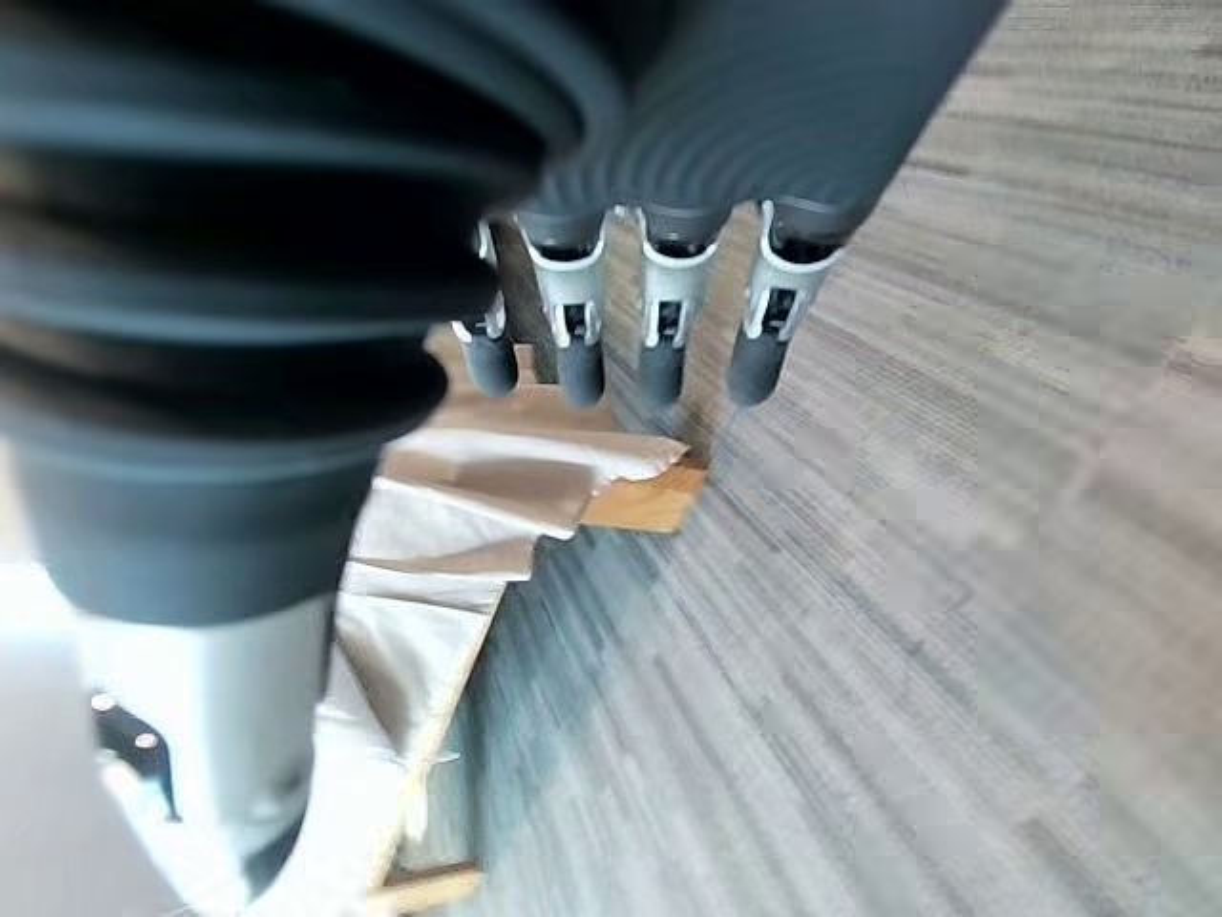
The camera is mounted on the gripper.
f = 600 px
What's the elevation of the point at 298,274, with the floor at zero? 62.9 centimetres
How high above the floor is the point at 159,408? 63.8 centimetres
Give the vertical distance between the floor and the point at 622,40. 60.4 centimetres
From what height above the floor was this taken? 63.6 centimetres
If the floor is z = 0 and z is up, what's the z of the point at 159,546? 63.6 centimetres
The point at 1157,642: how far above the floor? 0.0 centimetres
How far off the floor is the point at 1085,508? 0.0 centimetres
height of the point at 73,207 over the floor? 64.6 centimetres
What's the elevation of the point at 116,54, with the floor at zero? 64.3 centimetres
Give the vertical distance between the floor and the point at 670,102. 59.3 centimetres
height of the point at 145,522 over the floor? 63.8 centimetres
